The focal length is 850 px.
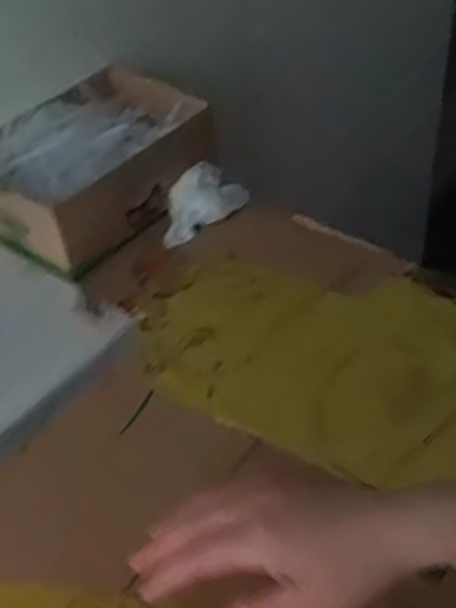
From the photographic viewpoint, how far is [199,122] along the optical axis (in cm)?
74.2

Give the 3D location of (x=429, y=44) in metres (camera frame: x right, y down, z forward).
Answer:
(0.294, -0.378, 1.262)

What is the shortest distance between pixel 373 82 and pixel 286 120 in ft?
0.461

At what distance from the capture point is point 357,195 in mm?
1413

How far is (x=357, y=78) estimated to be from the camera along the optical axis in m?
1.281

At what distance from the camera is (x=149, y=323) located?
2.121ft

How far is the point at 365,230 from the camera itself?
145.4 centimetres

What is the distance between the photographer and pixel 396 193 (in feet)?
4.639

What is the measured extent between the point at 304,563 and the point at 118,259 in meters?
0.366

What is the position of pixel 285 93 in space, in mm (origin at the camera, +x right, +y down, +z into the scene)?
(85, -315, 1290)

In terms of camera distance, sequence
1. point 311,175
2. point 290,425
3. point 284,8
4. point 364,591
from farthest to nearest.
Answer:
point 311,175
point 284,8
point 290,425
point 364,591

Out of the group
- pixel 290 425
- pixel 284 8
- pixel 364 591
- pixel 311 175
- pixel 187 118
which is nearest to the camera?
pixel 364 591

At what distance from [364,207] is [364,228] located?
42mm

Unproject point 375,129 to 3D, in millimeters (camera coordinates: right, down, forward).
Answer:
(230, -271, 1343)

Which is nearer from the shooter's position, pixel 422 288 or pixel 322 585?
pixel 322 585

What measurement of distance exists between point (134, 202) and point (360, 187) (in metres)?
0.754

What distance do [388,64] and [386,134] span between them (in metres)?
0.120

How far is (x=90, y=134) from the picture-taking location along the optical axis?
712 millimetres

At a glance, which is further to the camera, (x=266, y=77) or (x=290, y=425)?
(x=266, y=77)

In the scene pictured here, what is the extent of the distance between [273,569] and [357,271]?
0.333 m

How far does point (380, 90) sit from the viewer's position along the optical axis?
1.300 metres

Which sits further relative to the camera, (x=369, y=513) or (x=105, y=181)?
(x=105, y=181)

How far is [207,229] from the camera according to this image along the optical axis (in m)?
0.721
